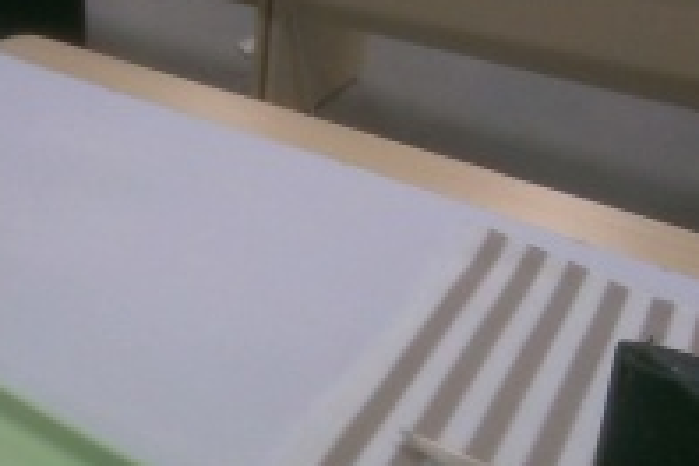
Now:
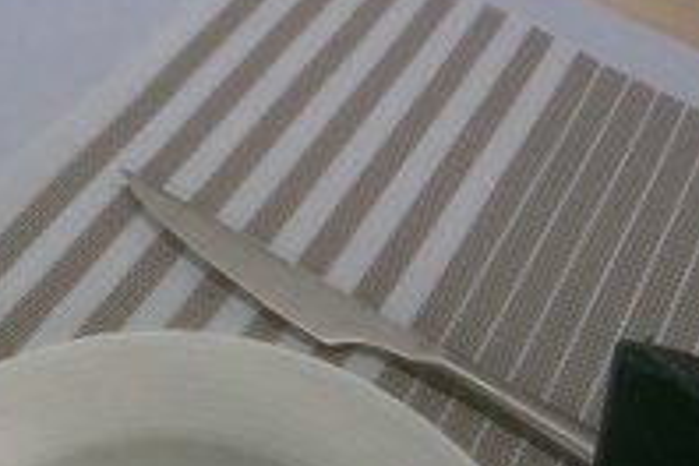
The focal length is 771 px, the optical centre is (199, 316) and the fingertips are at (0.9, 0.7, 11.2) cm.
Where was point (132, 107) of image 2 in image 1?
[388, 377]
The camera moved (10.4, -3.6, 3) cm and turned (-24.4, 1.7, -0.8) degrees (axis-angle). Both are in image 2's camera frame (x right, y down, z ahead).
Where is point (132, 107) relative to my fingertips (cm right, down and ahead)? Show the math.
Same point in image 1: (388, 377)
Lens distortion: small
Corrected for the turn = (388, 377) rotated by (24.4, -1.7, 0.8) degrees = (375, 41)
Disparity in x = 375 − 132 = 243 px
Pixels from centre = 375 − 199 = 176 px
Depth = (focal length × move right − pixels from centre × move ahead) ÷ disparity = (771 × 10.4 − 176 × 3) ÷ 243 = (8018.4 − 528) ÷ 243 = 7490.4 ÷ 243 = 30.8 cm
Right of the camera = (x − centre x) × depth ÷ focal length = (132 − 199) × 30.8 ÷ 771 = -2.7 cm
Down from the camera = (y − centre y) × depth ÷ focal length = (107 − 316) × 30.8 ÷ 771 = -8.3 cm
From the fingertips = (right, down, depth) − fingertips = (-2.7, -8.3, 30.8) − (0.9, 0.7, 11.2) = (-3.6, -9.0, 19.6) cm
Is that point where the fingertips would close? no
